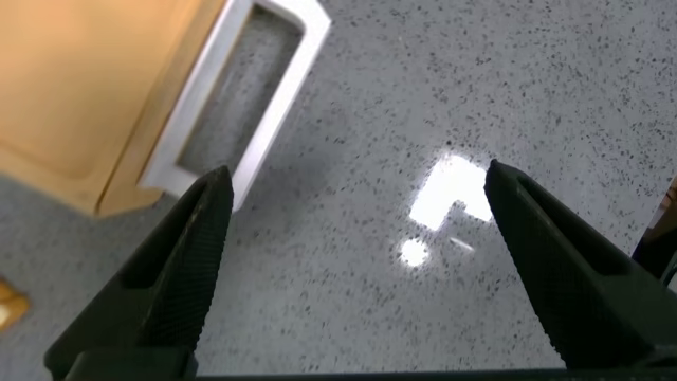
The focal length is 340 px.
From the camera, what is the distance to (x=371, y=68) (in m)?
0.253

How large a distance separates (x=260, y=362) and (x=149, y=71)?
21.7 cm

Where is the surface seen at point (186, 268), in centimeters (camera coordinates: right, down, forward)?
(-3.4, 1.9, 8.0)

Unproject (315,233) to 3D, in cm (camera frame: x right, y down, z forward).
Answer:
(-1.2, 3.3, 25.8)

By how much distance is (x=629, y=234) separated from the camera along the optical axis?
270 millimetres

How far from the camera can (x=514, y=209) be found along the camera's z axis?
0.348 ft

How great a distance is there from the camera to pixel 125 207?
0.201 metres

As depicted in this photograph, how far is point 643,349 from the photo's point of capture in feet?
0.208

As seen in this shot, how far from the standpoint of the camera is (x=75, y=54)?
0.564ft

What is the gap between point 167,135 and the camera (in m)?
0.202

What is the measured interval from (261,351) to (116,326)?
8.77 inches

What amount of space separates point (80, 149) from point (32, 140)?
0.97 inches

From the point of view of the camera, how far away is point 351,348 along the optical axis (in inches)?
10.44

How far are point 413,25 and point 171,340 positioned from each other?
0.254 metres

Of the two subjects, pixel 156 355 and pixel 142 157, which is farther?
pixel 142 157

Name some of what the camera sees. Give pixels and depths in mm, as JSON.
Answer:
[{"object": "handle", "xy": [238, 101], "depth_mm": 249}]

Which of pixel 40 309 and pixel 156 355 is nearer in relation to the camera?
pixel 156 355

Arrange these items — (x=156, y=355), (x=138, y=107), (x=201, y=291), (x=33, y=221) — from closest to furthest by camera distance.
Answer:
(x=156, y=355), (x=201, y=291), (x=138, y=107), (x=33, y=221)
